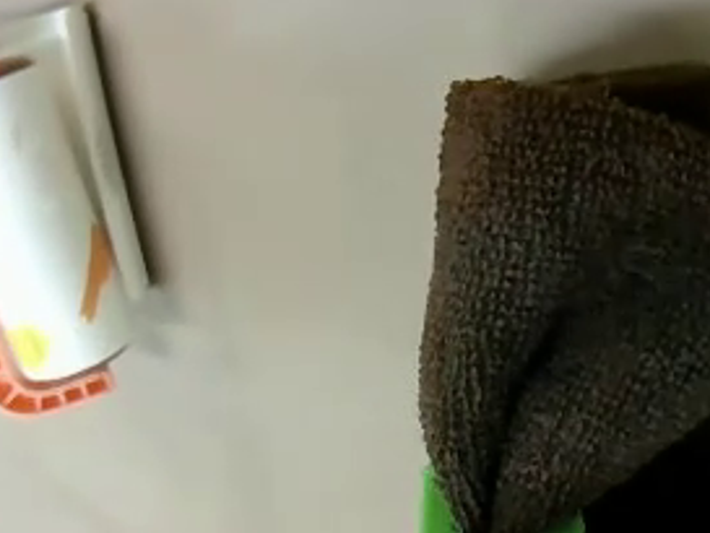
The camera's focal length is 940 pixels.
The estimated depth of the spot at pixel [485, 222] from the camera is 0.129 m.
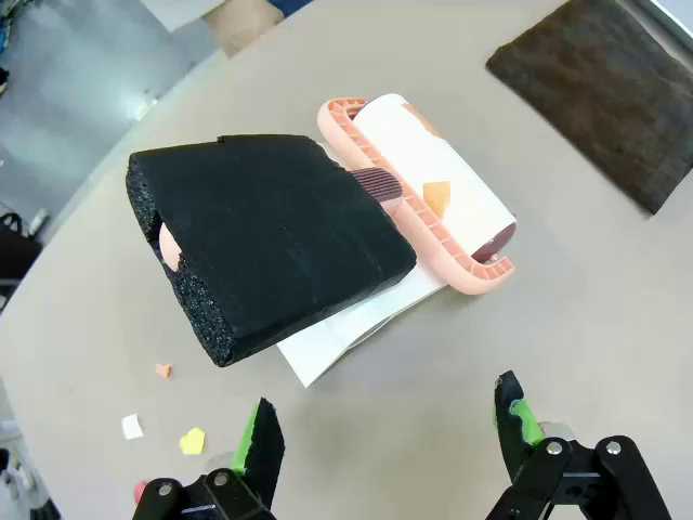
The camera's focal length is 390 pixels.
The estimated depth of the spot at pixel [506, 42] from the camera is 0.258 m.
